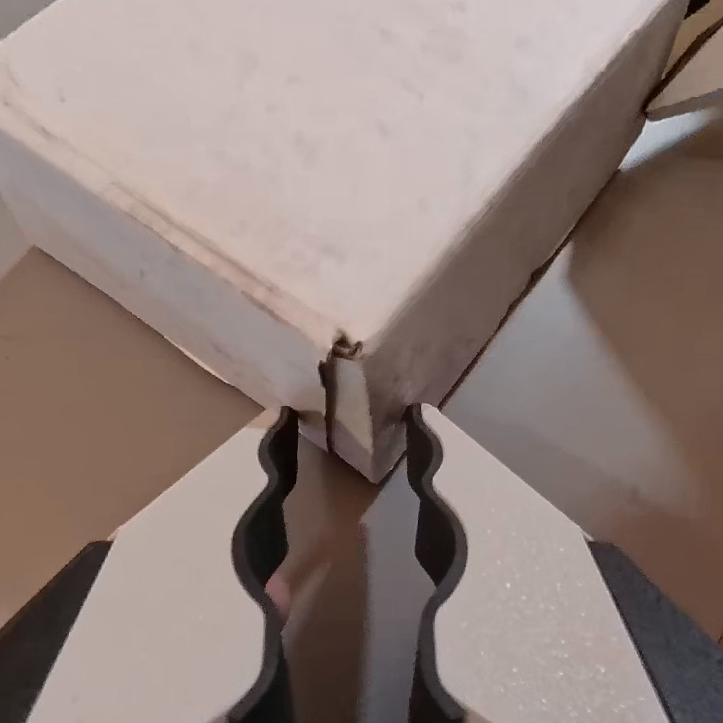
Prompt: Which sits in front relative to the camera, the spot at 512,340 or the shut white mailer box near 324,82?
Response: The shut white mailer box near 324,82.

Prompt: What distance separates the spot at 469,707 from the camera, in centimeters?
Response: 6.4 centimeters.

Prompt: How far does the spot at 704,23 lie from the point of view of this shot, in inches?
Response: 10.6 inches.

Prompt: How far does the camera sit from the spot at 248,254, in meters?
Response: 0.128 meters.

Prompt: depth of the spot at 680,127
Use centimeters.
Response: 24.1 centimeters.

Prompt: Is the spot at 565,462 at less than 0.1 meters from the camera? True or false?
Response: False.

